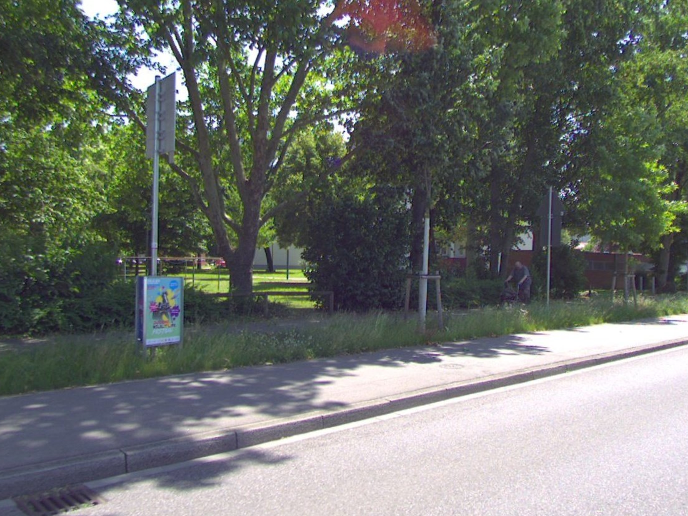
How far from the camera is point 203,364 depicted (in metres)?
8.03

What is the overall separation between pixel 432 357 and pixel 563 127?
20855 mm

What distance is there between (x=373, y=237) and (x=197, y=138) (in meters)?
5.33

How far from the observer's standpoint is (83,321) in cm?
1129

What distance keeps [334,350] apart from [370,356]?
0.56 meters

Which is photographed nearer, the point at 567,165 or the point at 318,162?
the point at 567,165

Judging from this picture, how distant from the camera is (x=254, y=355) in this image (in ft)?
28.4

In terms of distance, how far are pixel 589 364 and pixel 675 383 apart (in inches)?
63.1

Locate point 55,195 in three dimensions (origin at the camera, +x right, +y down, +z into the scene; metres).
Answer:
(-14.05, -2.92, 29.25)

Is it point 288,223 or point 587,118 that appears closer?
point 587,118

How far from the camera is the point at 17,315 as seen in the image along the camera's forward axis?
1026 cm

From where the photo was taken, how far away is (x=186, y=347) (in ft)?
27.0

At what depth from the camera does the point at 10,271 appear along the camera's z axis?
1060 centimetres

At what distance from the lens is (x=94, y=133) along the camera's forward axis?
72.4 feet

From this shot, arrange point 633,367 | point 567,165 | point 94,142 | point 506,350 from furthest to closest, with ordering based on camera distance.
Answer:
point 567,165, point 94,142, point 506,350, point 633,367

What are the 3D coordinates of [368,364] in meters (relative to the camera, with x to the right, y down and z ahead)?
(0.33, 1.44, 8.69)

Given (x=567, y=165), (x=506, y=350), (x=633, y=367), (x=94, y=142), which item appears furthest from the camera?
(x=567, y=165)

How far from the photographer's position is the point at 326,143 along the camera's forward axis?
41342 millimetres

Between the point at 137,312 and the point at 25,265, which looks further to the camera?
the point at 25,265

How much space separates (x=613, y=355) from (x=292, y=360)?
545cm

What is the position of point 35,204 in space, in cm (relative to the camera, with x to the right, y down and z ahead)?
(-1361, -227, 2646)

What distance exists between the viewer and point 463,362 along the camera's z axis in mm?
9213

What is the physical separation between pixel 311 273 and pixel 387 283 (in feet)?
7.70
